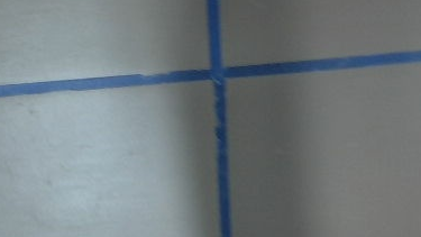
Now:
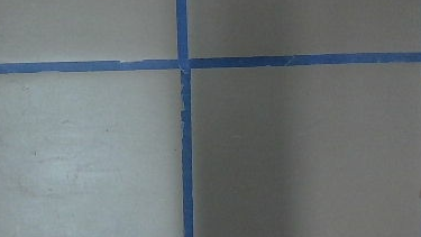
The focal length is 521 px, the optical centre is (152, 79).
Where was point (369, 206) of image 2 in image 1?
out of view
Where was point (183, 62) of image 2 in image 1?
[216, 72]
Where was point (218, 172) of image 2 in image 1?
[259, 192]
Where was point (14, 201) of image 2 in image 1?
[30, 236]
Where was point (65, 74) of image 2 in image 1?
[79, 93]
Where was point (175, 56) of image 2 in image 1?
[207, 66]
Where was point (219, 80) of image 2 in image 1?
[258, 90]
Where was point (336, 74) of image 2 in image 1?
[393, 77]
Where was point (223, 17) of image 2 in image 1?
[262, 17]
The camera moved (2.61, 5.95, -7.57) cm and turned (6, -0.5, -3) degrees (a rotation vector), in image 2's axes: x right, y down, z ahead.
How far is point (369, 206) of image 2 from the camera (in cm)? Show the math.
Same point in image 1: out of view, so can't triangulate
Depth by eye ≈ 52.5 cm
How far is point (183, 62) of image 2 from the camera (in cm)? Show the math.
Same point in image 1: (216, 72)
Lens distortion: small
Without the rotation = (216, 72) rotated by (-6, 0.5, 3) degrees = (220, 130)
Disparity in y = 130 − 62 = 68 px
Pixels from centre = 130 − 79 = 51 px
Depth = (focal length × move down − pixels from centre × move ahead) / disparity = (521 × 5.95 − 51 × (-7.57)) / 68 = (3099.95 − (-386.07)) / 68 = 3486.02 / 68 = 51.3 cm
